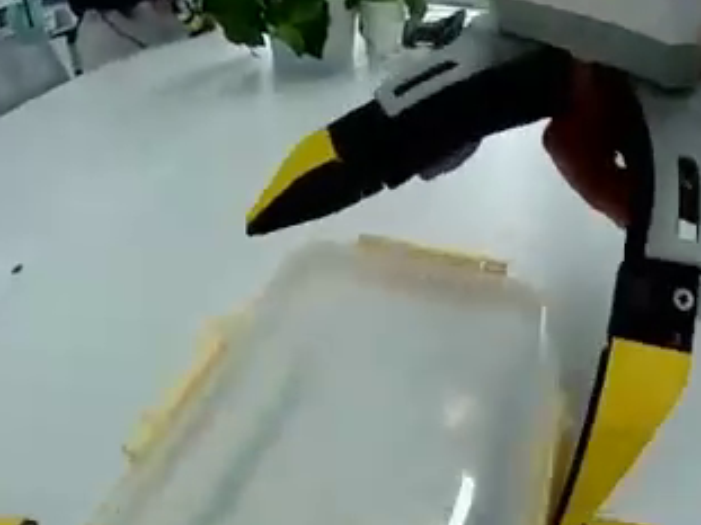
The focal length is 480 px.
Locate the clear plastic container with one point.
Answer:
[325, 490]

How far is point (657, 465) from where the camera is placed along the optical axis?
0.175 m

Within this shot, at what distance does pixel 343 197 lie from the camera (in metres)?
0.187

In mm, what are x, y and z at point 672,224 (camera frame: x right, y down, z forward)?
(84, -12, 103)

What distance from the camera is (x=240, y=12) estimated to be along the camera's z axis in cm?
66.4

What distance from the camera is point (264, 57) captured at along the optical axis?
2.780 ft

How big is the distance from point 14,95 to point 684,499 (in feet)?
9.056

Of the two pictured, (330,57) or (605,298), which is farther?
(330,57)

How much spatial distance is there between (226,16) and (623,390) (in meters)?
0.747

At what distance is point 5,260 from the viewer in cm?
31.8

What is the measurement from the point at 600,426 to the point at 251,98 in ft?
1.992

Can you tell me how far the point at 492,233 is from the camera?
330mm

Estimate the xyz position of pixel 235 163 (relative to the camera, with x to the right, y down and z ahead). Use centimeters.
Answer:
(-10.7, -9.4, 43.4)

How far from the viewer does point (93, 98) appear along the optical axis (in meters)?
0.731

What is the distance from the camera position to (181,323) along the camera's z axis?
0.844ft

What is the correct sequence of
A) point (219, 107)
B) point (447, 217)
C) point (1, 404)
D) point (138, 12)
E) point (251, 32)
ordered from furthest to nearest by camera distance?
point (138, 12)
point (251, 32)
point (219, 107)
point (447, 217)
point (1, 404)

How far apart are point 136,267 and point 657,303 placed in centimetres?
30.1

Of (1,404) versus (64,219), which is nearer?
(1,404)
